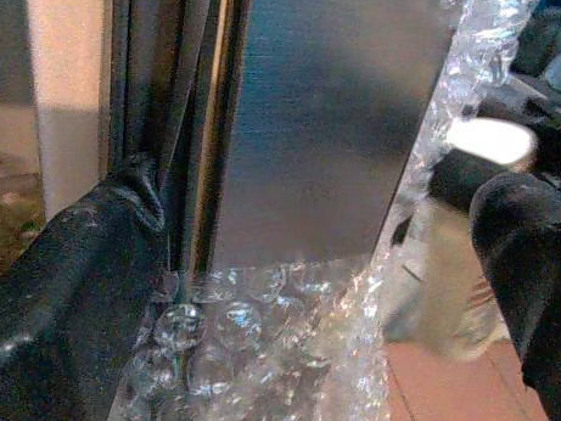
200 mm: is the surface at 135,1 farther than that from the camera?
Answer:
No.
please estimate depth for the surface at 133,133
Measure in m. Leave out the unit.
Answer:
0.098
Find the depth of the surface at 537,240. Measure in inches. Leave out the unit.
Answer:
3.1
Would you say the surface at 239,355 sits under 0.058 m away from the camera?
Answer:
No.
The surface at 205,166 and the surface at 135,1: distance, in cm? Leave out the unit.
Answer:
3.4
